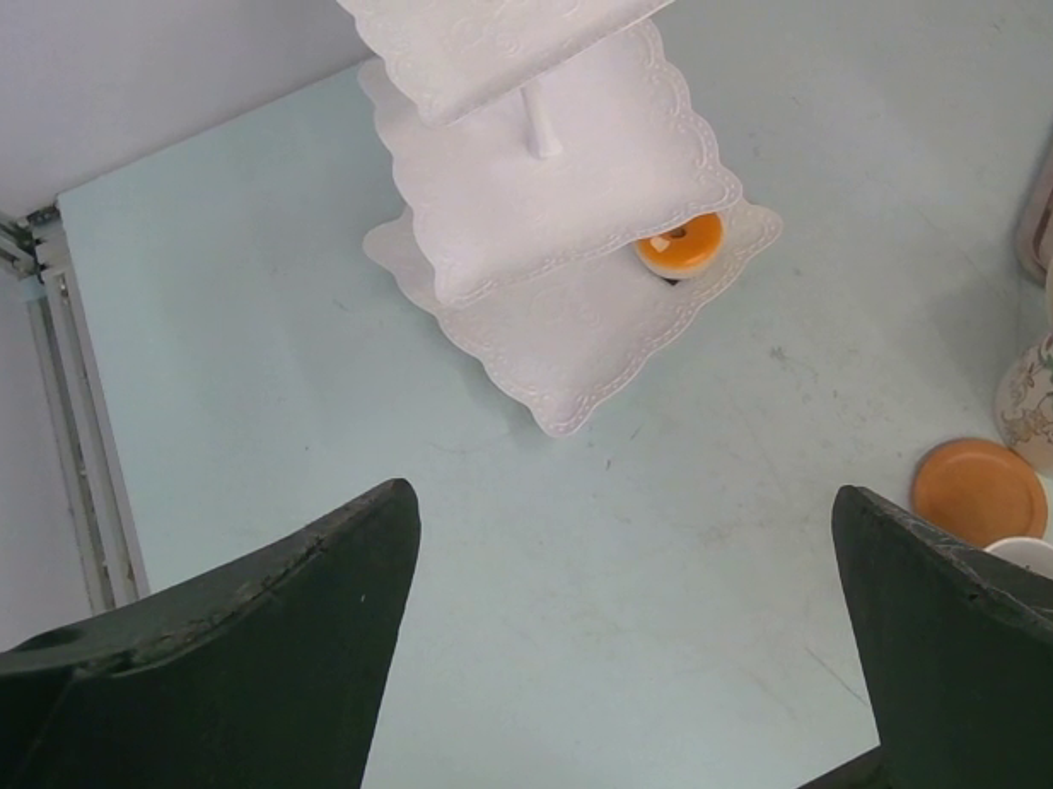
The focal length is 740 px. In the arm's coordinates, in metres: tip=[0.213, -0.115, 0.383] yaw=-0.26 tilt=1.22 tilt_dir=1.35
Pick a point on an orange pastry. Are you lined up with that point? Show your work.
Orange pastry: at (676, 255)
Spot straight below the gripper: (675, 618)
Error right in the picture ≈ 0.008 m
Error up in the picture ≈ 0.259 m
Picture right, in the arm's axes = (cos(yaw), sin(yaw)) = (cos(-0.26), sin(-0.26)) = (0.966, -0.257)
Picture up, in the arm's axes = (-sin(yaw), cos(yaw)) = (0.257, 0.966)
Move = error right · picture right + error up · picture up = 0.008 · (0.966, -0.257) + 0.259 · (0.257, 0.966) = (0.074, 0.248) m
Goal = tip + move = (0.213, -0.115) + (0.074, 0.248) = (0.287, 0.133) m
Length of the move = √(0.074² + 0.248²) = 0.259 m
Lined up (within 0.02 m)? 0.259 ≥ 0.02, so no
